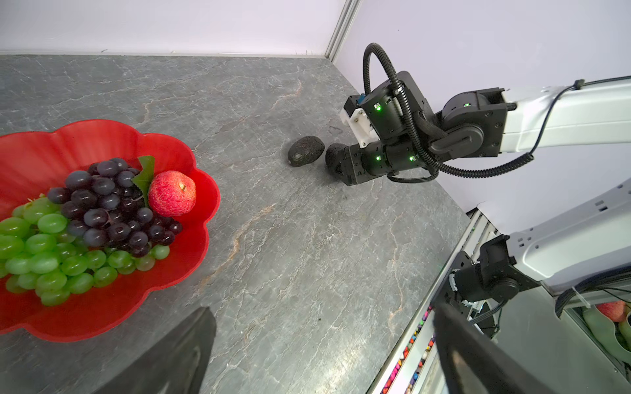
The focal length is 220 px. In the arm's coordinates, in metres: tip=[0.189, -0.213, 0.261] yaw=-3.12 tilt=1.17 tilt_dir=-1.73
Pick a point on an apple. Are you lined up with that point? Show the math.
Apple: at (172, 193)
Spot straight below the gripper: (237, 361)
Gap right in the image ≈ -0.124 m
Gap up in the image ≈ 0.159 m
Image right, in the arm's axes = (cos(yaw), sin(yaw)) = (cos(-3.12), sin(-3.12)) = (-1.000, -0.022)
Image up, in the arm's axes = (-sin(yaw), cos(yaw)) = (0.022, -1.000)
Move = gap right × image right + gap up × image up = -0.124 × (-1.000, -0.022) + 0.159 × (0.022, -1.000) = (0.127, -0.156) m
Goal = tip + move = (0.189, -0.213) + (0.127, -0.156) = (0.316, -0.369) m
Length of the move = √(0.127² + (-0.156)²) = 0.201 m
Lined up (within 0.02 m)? 0.201 ≥ 0.02, so no
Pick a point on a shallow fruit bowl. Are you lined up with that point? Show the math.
Shallow fruit bowl: at (85, 142)
Spot straight below the gripper: (237, 361)
Gap right in the image ≈ -0.250 m
Gap up in the image ≈ 0.218 m
Image right, in the arm's axes = (cos(yaw), sin(yaw)) = (cos(-3.12), sin(-3.12)) = (-1.000, -0.022)
Image up, in the arm's axes = (-sin(yaw), cos(yaw)) = (0.022, -1.000)
Move = gap right × image right + gap up × image up = -0.250 × (-1.000, -0.022) + 0.218 × (0.022, -1.000) = (0.255, -0.212) m
Goal = tip + move = (0.189, -0.213) + (0.255, -0.212) = (0.444, -0.425) m
Length of the move = √(0.255² + (-0.212)²) = 0.332 m
Lined up (within 0.02 m)? 0.332 ≥ 0.02, so no
